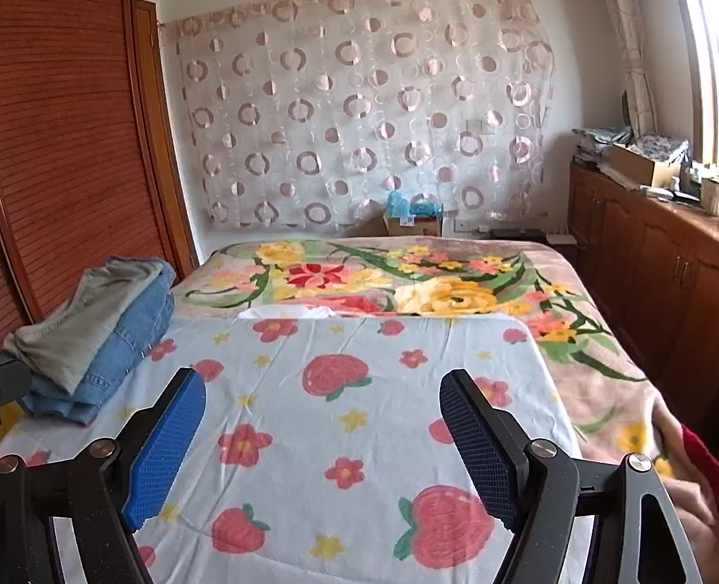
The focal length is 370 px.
the wooden wardrobe at 46,127 depth from viewpoint	2.5 feet
the spot at pixel 103,68 z-depth	3.2 feet
depth to the spot at pixel 146,166	4.3 feet
the wooden wardrobe at 46,127 to the spot at pixel 567,185 dist	7.2 feet
the spot at pixel 567,185 depth (from camera)	5.6 feet
the spot at pixel 574,181 depth estimate	5.3 feet
